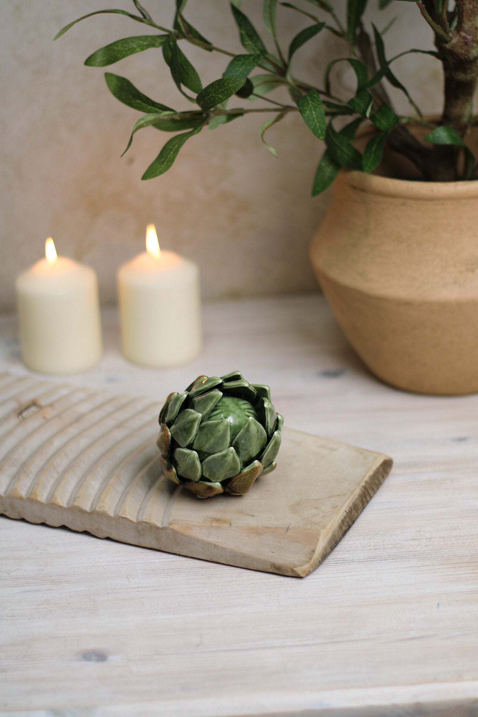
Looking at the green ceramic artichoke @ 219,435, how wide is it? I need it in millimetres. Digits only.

86

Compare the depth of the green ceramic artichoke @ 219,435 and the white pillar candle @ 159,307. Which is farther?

white pillar candle

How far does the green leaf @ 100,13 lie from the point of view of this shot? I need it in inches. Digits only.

30.1

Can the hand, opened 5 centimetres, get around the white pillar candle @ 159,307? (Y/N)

N.

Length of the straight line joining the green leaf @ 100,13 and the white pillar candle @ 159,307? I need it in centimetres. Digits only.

25.0

